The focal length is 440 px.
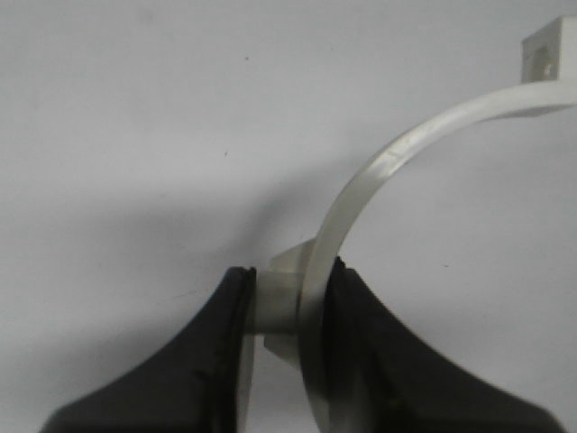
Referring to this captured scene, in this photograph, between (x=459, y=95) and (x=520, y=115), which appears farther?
(x=459, y=95)

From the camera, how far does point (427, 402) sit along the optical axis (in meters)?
0.061

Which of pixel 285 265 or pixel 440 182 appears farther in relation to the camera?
pixel 440 182

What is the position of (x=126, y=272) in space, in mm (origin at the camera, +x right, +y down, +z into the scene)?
(-69, 32, 188)

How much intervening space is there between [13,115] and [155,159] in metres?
0.058

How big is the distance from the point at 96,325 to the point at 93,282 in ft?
0.057

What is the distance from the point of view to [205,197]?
200mm

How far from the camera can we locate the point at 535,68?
11.9 centimetres

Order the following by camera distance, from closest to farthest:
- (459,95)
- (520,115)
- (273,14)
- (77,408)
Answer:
(77,408) → (520,115) → (273,14) → (459,95)

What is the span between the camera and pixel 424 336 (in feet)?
0.732

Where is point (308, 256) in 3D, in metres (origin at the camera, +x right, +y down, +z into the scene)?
(0.005, 0.017, 0.123)

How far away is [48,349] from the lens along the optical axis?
0.177 metres

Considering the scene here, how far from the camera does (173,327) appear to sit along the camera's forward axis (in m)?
0.191

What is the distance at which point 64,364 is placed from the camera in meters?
0.178

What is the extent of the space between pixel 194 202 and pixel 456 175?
0.456 ft

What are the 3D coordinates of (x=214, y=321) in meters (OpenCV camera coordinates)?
(-0.015, 0.026, 0.091)

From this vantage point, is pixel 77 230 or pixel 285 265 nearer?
pixel 285 265

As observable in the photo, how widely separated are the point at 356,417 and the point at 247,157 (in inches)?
5.64

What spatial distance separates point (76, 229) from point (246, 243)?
0.235 ft

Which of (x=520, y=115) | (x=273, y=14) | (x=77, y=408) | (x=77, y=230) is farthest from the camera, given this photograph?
(x=273, y=14)

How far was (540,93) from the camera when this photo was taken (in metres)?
0.108

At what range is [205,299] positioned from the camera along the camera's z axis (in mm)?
196

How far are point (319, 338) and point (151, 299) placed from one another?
101 mm
